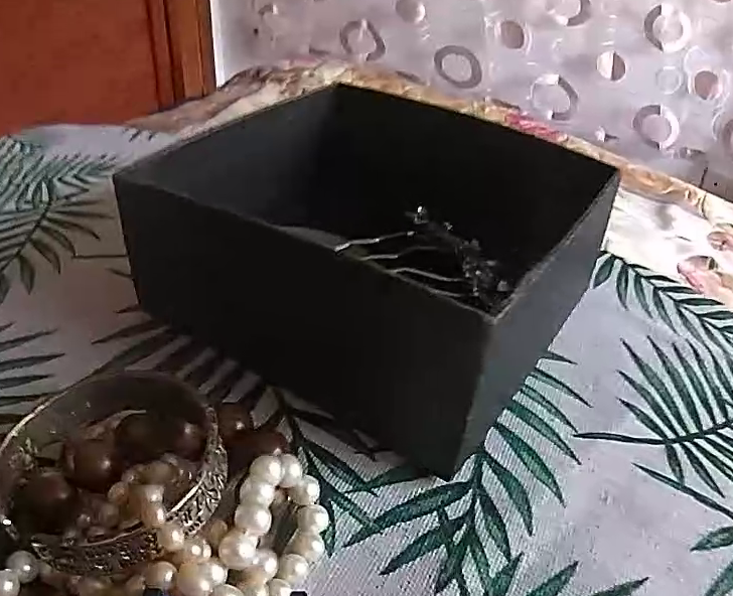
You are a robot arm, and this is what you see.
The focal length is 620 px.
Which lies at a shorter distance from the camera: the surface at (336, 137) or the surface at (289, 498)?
surface at (289, 498)
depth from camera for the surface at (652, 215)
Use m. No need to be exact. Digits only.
1.04
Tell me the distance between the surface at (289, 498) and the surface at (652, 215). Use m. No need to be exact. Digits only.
1.08
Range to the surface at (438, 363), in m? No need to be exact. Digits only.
0.14
